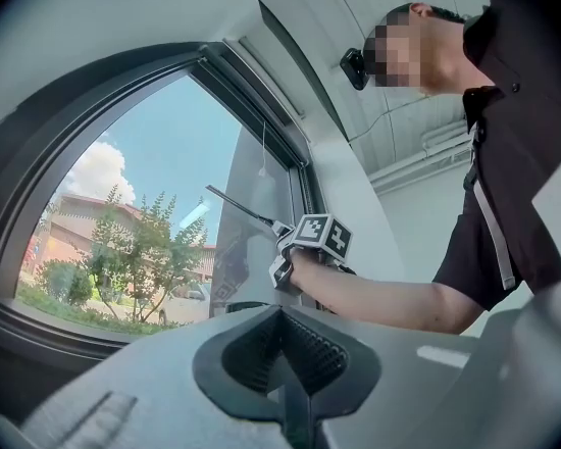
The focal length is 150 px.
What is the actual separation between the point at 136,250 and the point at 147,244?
24mm

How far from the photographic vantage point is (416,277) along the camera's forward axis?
4.832ft

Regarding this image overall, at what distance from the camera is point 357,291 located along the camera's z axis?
212 millimetres

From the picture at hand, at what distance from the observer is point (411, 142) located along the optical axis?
1635 mm

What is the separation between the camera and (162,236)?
0.865 feet

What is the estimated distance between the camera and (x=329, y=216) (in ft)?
0.83

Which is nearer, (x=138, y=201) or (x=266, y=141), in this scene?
(x=138, y=201)

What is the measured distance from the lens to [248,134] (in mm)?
641

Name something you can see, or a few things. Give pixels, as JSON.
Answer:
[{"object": "blade", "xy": [239, 205]}]

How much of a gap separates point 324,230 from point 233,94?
588 mm

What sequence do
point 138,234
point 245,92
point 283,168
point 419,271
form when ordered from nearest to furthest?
1. point 138,234
2. point 245,92
3. point 283,168
4. point 419,271

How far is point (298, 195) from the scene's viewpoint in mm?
714

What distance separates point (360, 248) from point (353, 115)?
165.4cm

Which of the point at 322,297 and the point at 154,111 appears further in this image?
the point at 154,111

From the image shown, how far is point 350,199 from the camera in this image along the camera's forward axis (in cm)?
63.3

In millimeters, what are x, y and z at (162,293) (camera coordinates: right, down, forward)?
(-222, 128, 230)

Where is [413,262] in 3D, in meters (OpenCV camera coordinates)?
(1.685, 0.467, 1.556)

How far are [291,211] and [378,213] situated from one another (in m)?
0.37
